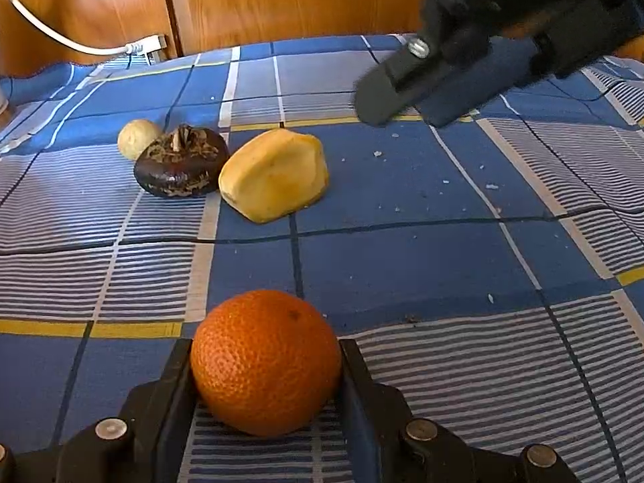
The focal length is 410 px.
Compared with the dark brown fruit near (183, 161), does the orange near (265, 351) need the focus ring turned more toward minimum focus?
Yes.
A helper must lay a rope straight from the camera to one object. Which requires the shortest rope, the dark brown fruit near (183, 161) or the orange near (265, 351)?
The orange.
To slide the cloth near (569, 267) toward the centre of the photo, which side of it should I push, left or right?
Right.
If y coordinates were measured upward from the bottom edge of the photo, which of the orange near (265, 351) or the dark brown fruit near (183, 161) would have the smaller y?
The orange.
